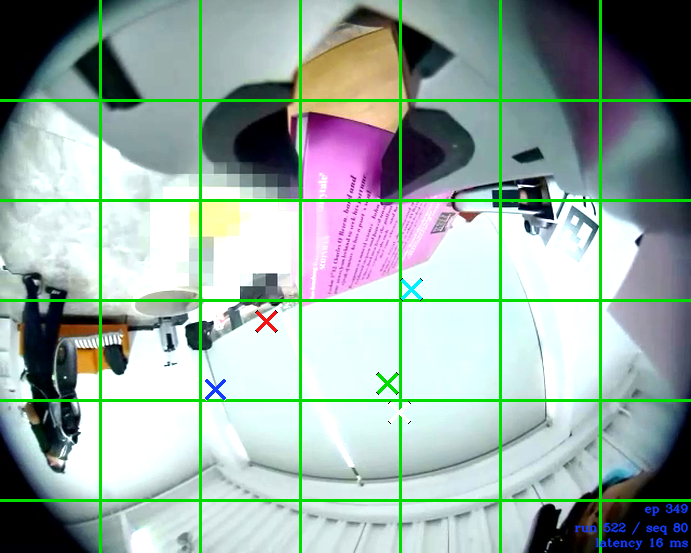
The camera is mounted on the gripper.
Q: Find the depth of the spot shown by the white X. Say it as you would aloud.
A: Ninety-six centimetres.
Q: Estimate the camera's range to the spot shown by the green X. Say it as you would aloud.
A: One hundred two centimetres.
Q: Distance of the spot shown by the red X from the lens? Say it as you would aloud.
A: One hundred forty-four centimetres.
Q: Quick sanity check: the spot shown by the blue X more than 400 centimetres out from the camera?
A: No.
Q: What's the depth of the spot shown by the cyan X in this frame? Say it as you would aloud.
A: One hundred four centimetres.
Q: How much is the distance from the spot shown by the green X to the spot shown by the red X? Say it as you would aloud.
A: One hundred seventeen centimetres.
